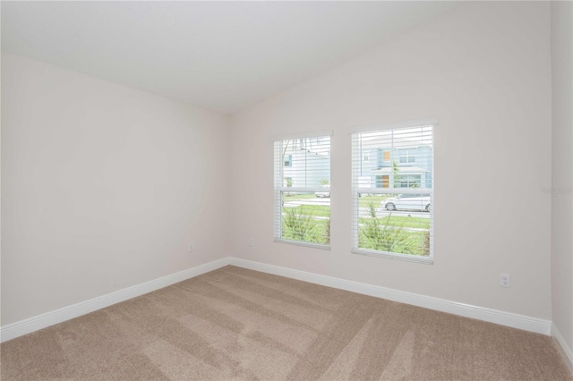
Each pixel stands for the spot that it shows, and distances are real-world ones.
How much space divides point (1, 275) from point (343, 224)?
10.7 feet

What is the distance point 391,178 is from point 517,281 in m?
1.46

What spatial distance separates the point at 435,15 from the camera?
278cm

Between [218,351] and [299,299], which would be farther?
[299,299]

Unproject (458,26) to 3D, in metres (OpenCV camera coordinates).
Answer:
(1.69, -1.61, 2.69)

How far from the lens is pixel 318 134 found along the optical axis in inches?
140

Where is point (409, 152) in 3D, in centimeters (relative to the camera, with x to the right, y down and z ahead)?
(135, -42, 301)

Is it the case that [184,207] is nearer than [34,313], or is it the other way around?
[34,313]

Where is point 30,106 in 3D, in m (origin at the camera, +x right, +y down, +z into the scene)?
(-2.25, -0.74, 2.41)

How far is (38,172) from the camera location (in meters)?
2.46

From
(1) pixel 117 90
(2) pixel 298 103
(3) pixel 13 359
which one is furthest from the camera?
(2) pixel 298 103

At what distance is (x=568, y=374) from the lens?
1.87 meters

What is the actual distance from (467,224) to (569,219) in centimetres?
77

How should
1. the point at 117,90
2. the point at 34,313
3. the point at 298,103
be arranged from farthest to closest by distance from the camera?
1. the point at 298,103
2. the point at 117,90
3. the point at 34,313

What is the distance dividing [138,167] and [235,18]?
6.56 ft

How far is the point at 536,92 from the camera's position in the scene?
2.38m

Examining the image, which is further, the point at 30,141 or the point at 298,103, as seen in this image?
the point at 298,103

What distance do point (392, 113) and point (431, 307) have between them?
2105 mm

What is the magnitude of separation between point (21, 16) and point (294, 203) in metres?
3.16

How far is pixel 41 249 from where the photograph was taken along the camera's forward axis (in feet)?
8.20

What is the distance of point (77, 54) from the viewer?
2.41 meters

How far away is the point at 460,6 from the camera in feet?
8.74

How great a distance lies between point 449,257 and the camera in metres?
2.77
